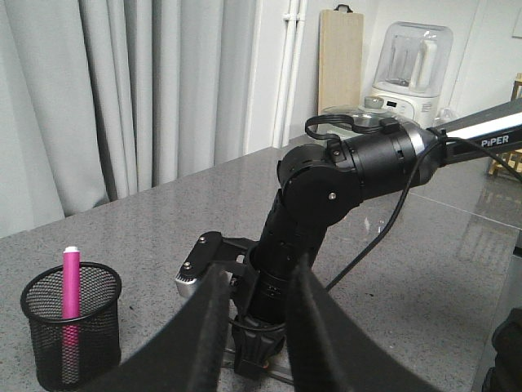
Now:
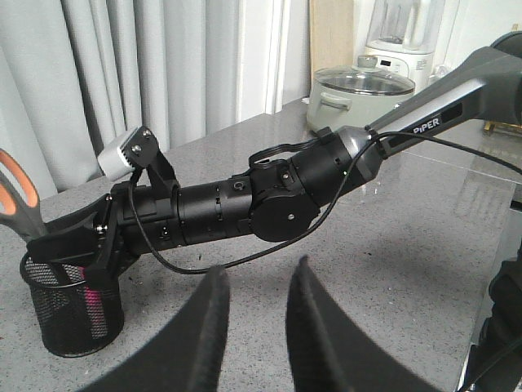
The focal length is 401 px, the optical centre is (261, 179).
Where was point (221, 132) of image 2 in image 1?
[228, 163]
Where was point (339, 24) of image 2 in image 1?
[347, 65]
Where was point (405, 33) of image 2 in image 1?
[412, 76]
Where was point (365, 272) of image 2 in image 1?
[366, 313]
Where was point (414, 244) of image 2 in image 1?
[416, 287]
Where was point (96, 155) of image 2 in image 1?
[105, 179]
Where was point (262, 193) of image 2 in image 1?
moved
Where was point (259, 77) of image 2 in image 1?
[268, 112]
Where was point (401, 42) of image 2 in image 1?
[407, 84]
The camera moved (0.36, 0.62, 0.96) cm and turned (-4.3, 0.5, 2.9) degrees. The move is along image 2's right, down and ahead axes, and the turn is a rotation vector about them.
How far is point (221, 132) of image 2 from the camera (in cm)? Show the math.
Match in image 1: (228, 163)
Lens distortion: small
With the camera's turn undone = (228, 163) rotated by (4.3, -0.5, -2.9) degrees = (223, 134)
Disparity in x = 223 - 221 = 2 px, too small to triangulate
Estimated depth ≈ 97.5 cm
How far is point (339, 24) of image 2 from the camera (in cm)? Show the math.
Match in image 1: (347, 65)
Lens distortion: small
With the camera's turn undone = (347, 65) rotated by (4.3, -0.5, -2.9) degrees = (339, 28)
Disparity in y = 28 - 24 = 4 px, too small to triangulate
Estimated depth ≈ 129.6 cm
